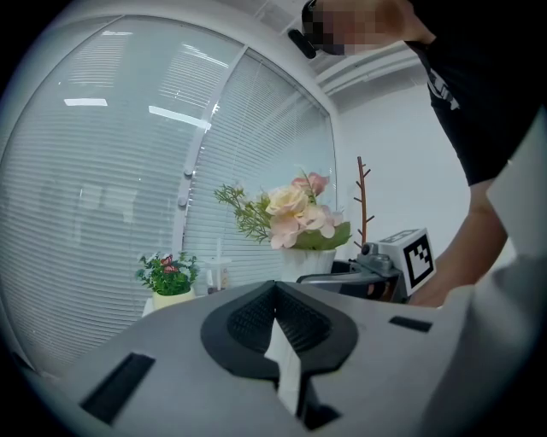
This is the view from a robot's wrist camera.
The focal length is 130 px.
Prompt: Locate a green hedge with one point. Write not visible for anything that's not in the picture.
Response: not visible

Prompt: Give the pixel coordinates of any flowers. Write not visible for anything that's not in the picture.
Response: <295, 213>

